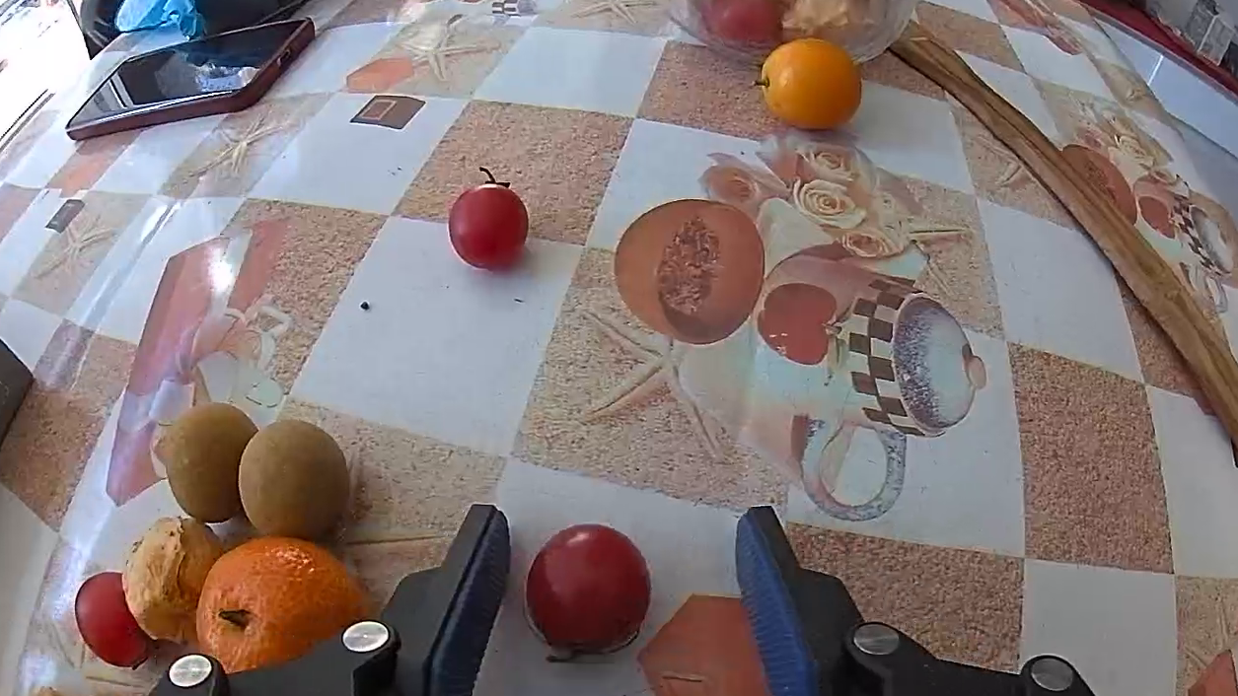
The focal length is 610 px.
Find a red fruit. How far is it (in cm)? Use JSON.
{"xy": [590, 589], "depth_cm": 10.5}
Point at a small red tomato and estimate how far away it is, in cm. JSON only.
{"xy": [485, 215], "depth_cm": 15.2}
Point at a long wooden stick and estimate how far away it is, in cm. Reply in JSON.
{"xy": [1137, 264], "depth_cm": 16.0}
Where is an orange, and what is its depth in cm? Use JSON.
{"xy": [809, 81], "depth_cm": 18.2}
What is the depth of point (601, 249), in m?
0.17
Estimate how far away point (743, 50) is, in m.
0.21
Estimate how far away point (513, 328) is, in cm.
15.4
